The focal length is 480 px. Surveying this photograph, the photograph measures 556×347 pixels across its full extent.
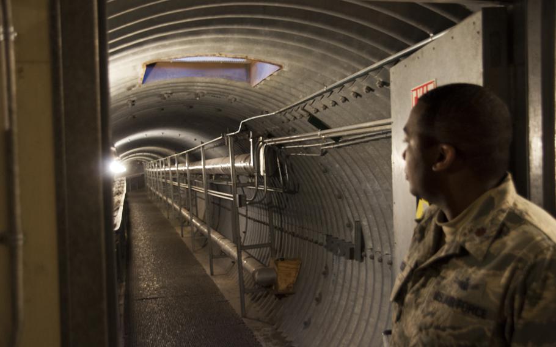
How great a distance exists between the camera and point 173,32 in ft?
14.4

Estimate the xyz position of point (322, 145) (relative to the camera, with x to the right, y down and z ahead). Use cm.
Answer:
(56, -35, 593)

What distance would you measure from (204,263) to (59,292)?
10507 mm

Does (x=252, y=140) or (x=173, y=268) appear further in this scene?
(x=173, y=268)

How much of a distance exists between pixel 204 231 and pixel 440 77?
9.97 m

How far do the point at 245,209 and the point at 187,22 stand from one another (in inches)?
325

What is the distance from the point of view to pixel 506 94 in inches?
99.3

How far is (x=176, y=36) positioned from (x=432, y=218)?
11.2 feet

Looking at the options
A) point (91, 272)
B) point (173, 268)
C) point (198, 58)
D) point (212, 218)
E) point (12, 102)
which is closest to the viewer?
point (12, 102)

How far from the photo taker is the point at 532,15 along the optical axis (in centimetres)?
242

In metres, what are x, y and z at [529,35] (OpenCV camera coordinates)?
(1.29, -0.71, 2.44)

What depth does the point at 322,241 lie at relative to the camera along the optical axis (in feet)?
23.6

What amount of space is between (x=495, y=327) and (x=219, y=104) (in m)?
7.99

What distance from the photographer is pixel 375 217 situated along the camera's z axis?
5492 mm

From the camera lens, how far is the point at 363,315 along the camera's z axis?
5680 millimetres

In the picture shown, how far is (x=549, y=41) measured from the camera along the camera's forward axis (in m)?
2.42

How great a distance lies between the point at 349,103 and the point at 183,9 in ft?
6.57

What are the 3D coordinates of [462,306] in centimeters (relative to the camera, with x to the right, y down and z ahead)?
(62, 45, 160)

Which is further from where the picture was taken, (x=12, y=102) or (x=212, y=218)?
(x=212, y=218)

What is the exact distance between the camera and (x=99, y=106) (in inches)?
65.6

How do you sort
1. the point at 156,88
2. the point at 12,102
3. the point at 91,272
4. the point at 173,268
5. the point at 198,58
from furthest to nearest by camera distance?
the point at 173,268 > the point at 156,88 > the point at 198,58 > the point at 91,272 > the point at 12,102

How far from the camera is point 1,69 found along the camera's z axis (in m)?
1.35

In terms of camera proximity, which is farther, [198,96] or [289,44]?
[198,96]
